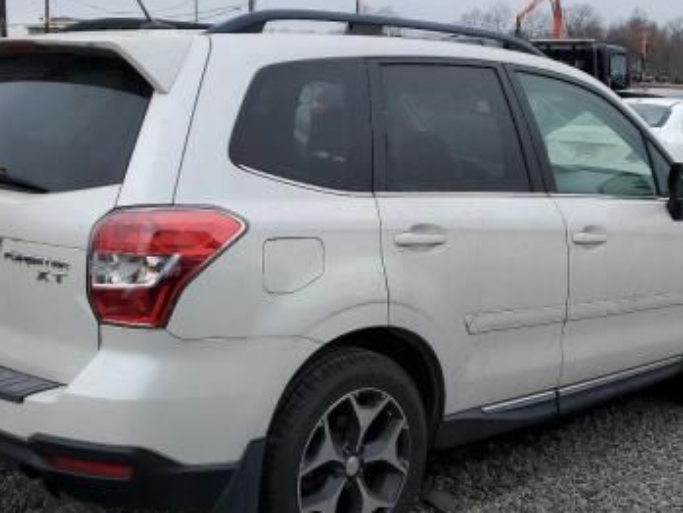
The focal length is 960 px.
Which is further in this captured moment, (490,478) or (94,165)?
(490,478)

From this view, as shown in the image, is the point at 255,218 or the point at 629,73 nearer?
the point at 255,218

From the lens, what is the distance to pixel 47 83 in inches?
122

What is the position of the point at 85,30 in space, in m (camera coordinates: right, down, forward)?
(-0.93, -0.82, 3.45)

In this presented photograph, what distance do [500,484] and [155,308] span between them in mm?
1988

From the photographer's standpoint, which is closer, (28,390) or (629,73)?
(28,390)

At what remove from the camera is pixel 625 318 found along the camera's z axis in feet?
13.7

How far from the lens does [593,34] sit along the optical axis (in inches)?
2533

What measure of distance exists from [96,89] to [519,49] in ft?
6.25

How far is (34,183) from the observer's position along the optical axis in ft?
9.37

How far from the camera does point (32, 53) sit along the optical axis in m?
3.21

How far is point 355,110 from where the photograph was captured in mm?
3228

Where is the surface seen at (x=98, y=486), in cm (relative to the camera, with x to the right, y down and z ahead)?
(-68, 64, 264)

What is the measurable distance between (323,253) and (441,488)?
4.81ft

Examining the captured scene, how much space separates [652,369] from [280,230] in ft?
7.78

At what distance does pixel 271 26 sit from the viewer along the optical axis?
10.4ft

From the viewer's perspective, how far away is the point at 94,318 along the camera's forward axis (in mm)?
2617

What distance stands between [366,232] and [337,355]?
0.40m

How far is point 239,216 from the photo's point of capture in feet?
8.91

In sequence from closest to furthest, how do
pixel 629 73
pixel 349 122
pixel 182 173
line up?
pixel 182 173 → pixel 349 122 → pixel 629 73

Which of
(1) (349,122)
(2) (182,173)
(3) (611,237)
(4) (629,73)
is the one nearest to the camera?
(2) (182,173)

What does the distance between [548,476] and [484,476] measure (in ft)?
0.90

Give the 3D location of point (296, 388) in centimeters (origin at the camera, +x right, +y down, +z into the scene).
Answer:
(-14, 40, 291)
